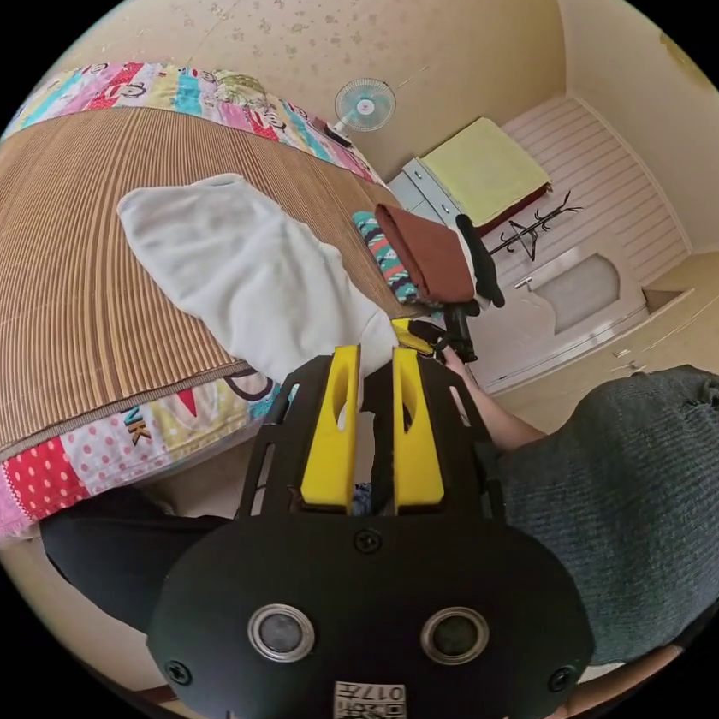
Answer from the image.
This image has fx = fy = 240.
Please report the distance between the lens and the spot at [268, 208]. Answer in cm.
43.3

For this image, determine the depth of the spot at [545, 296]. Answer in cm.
206.0

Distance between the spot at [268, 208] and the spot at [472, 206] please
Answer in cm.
225.0

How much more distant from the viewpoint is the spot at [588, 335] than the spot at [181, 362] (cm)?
160.0

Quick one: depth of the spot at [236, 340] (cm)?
31.5

